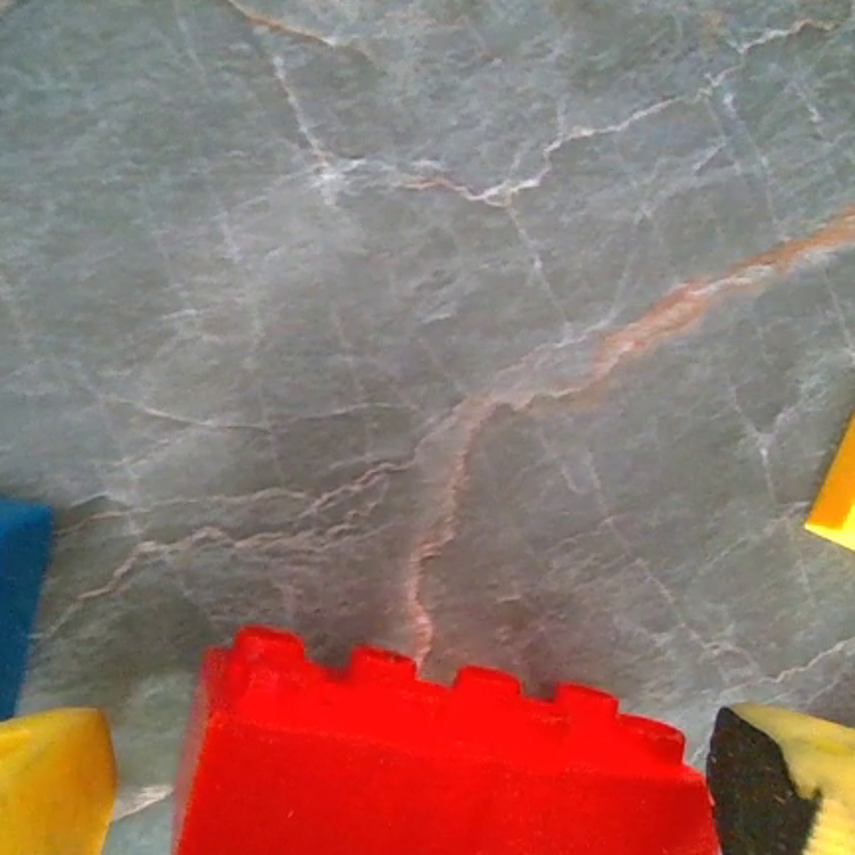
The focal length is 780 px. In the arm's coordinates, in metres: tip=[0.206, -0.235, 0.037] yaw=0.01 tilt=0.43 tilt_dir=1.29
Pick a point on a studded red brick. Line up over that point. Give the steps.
Studded red brick: at (439, 804)
Spot straight below the gripper: (398, 748)
Offset right in the image ≈ 0.003 m
Offset up in the image ≈ -0.003 m
Image right, in the arm's axes = (cos(yaw), sin(yaw)) = (cos(0.01), sin(0.01)) = (1.000, 0.010)
Image up, in the arm's axes = (-sin(yaw), cos(yaw)) = (-0.010, 1.000)
Move = offset right · image right + offset up · image up = 0.003 · (1.000, 0.010) + (-0.003) · (-0.010, 1.000) = (0.003, -0.003) m
New position = tip + move = (0.206, -0.235) + (0.003, -0.003) = (0.209, -0.238) m
Length of the move = √(0.003² + (-0.003)²) = 0.004 m
Already lined up (within 0.02 m)? 0.004 < 0.02, so yes
